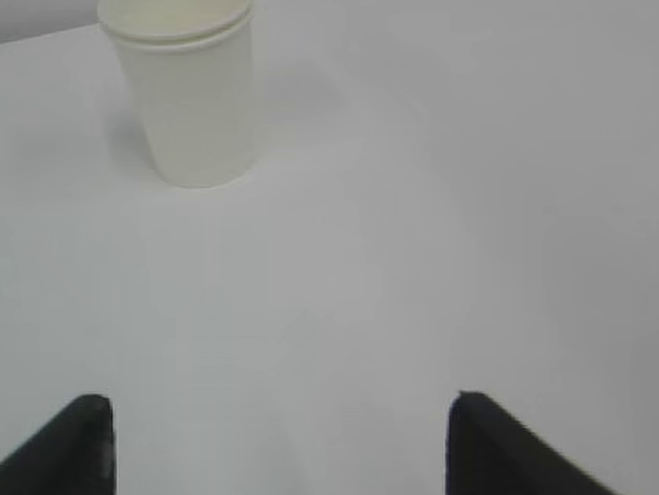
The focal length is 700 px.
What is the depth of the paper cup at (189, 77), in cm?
32.2
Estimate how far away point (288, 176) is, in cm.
35.9
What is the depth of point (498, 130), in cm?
36.8
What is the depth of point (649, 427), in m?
0.235
